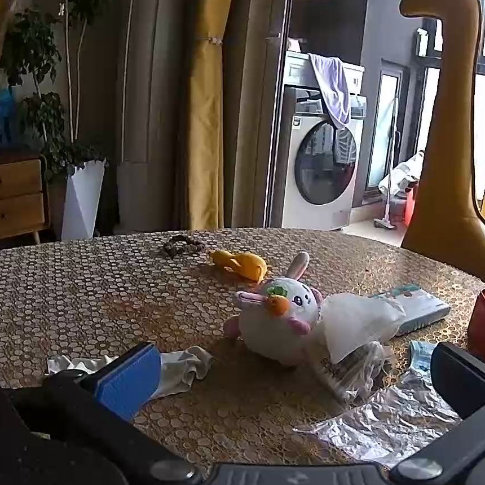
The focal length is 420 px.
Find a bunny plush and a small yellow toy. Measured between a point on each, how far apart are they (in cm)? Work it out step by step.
Bunny plush: at (280, 313), depth ≈ 44.4 cm
Small yellow toy: at (245, 264), depth ≈ 66.9 cm
Difference across the image ≈ 7.5 cm
Depth difference = 66.9 - 44.4 = 22.5 cm
Distance = √(difference across the image² + depth difference²) = √(7.5² + 22.5²) = 23.7 cm
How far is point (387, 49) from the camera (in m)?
2.526
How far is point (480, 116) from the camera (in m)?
2.661
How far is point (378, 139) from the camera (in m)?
2.764
